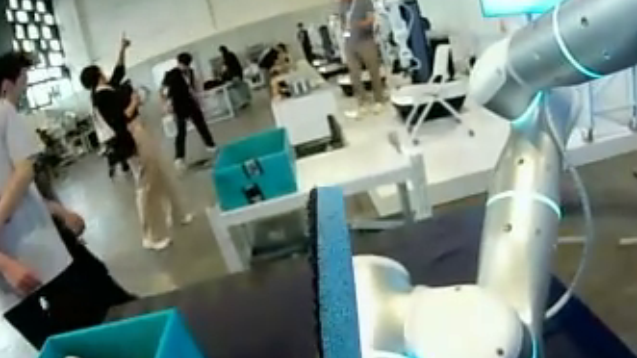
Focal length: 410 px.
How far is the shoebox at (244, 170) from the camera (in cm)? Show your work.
Physical size ≈ 29.1 cm
Edges: (214, 179), (294, 157)
Size in the image = √((294 − 214)² + (179 − 157)²) = 83 px
Distance = focal length × physical size / size in the image = 410 × 29.1 / 83 = 143.7 cm
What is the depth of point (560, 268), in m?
1.81
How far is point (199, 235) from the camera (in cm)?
335.4
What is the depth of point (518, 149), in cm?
50.1
